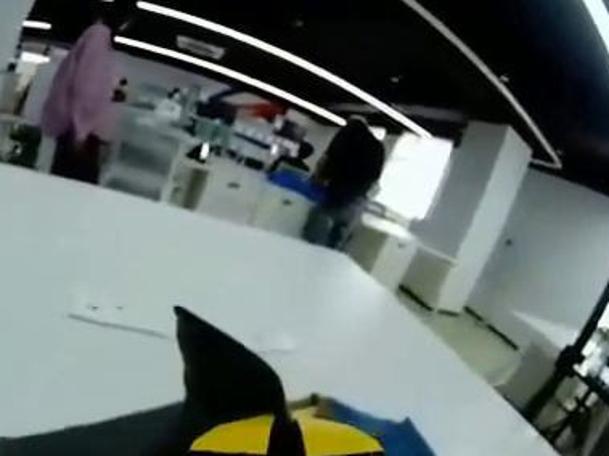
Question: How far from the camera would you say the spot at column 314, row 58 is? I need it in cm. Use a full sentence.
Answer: The z-distance from the camera to the spot at column 314, row 58 is 468.3 centimeters.

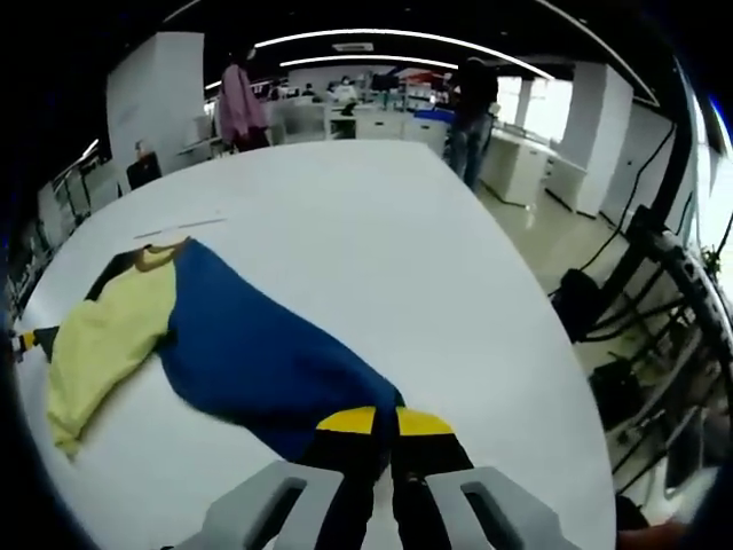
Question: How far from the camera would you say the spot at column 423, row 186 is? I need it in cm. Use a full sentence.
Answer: The z-distance from the camera to the spot at column 423, row 186 is 39.6 centimeters.

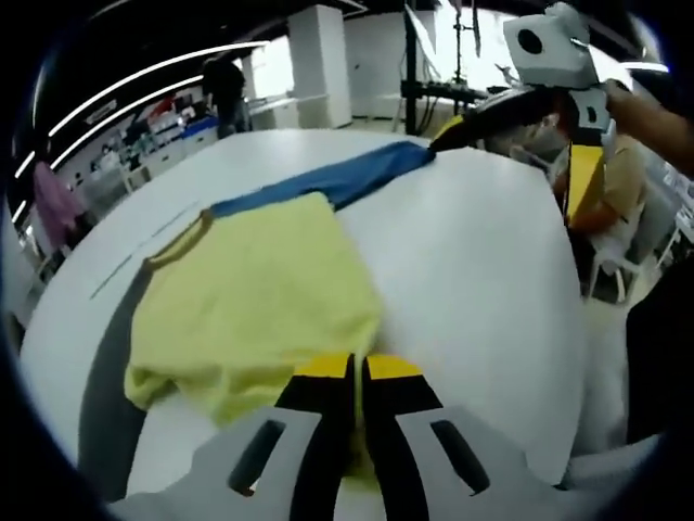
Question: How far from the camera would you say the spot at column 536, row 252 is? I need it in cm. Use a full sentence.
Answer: The z-distance from the camera to the spot at column 536, row 252 is 19.4 centimeters.

